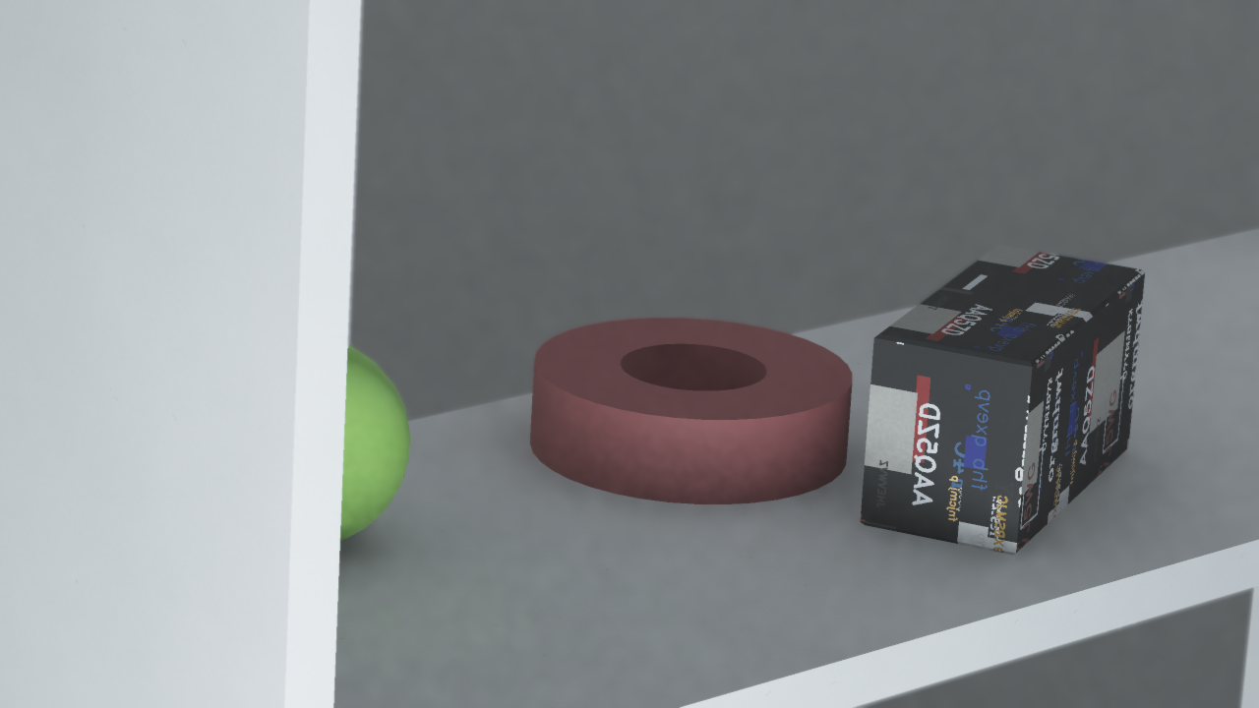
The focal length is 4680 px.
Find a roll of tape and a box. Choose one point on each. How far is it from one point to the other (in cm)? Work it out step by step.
Roll of tape: at (690, 410), depth ≈ 98.9 cm
Box: at (1001, 397), depth ≈ 96.2 cm
Gap across the image ≈ 6.4 cm
Depth gap = 98.9 - 96.2 = 2.7 cm
Total distance = sqrt(gap across the image^2 + depth gap^2) = sqrt(6.4^2 + 2.7^2) = 6.9 cm
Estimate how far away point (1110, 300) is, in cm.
100.4
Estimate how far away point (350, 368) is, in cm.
93.8
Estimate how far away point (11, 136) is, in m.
0.851
